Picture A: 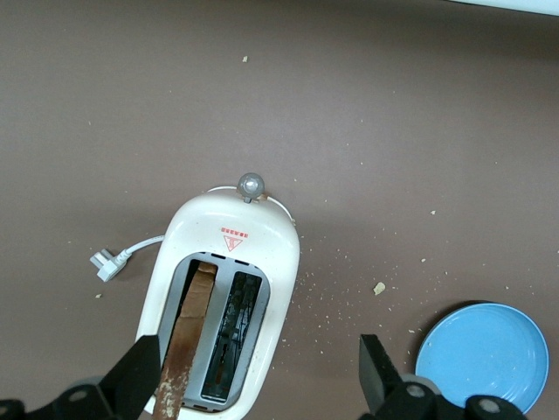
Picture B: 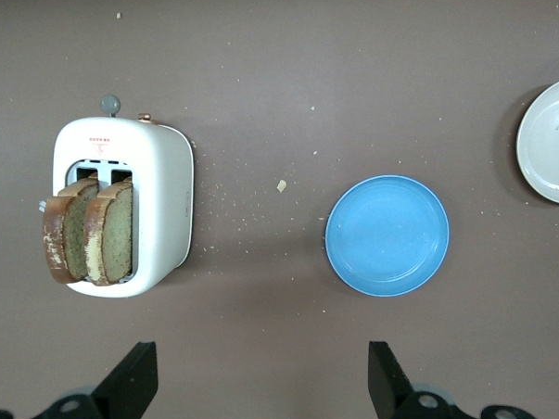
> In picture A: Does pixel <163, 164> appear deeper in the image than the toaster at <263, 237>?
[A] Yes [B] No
A
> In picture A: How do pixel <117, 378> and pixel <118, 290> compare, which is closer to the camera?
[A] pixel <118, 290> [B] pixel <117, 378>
B
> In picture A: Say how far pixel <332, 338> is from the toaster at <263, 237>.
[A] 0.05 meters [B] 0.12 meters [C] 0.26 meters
C
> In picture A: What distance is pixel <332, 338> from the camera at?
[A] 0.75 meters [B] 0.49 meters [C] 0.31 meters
B
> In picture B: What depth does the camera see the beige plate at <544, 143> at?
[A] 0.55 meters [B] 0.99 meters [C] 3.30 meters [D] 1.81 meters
A
